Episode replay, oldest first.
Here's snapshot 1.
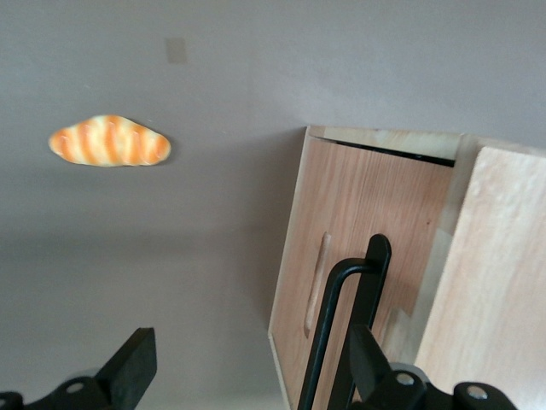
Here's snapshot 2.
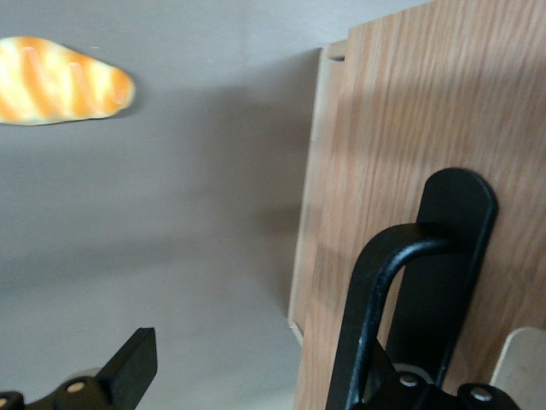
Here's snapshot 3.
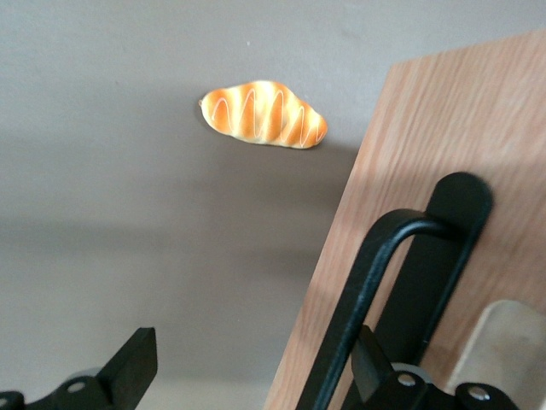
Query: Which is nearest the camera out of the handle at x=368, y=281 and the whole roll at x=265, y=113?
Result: handle
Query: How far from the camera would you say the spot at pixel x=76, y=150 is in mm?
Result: 321
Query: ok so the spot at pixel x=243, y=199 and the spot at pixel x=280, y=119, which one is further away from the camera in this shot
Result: spot at pixel x=243, y=199
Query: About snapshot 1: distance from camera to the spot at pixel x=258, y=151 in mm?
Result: 466
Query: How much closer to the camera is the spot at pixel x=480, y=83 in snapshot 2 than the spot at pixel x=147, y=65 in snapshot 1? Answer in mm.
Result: 288
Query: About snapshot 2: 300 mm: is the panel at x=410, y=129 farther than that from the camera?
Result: no
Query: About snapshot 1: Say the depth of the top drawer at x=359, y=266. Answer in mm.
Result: 236
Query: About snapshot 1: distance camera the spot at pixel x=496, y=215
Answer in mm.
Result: 168
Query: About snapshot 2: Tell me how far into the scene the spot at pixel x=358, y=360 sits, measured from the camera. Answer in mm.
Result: 123
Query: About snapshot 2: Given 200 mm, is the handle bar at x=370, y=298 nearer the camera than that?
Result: yes
